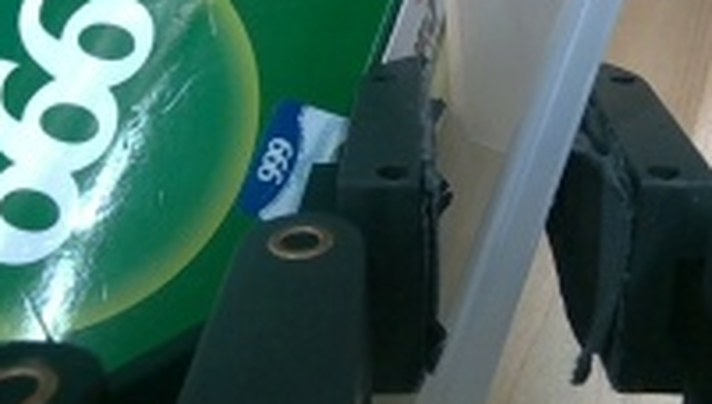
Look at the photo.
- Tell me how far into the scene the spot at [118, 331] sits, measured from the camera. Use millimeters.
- 94 mm, roughly.
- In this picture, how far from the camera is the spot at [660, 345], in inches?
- Approximately 3.1 in.
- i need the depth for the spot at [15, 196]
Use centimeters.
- Looks like 9.9 cm.
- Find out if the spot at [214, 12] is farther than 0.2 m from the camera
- Nope
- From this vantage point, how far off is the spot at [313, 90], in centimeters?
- The depth is 9.8 cm.
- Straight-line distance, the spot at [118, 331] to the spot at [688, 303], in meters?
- Around 0.064 m, point to point.
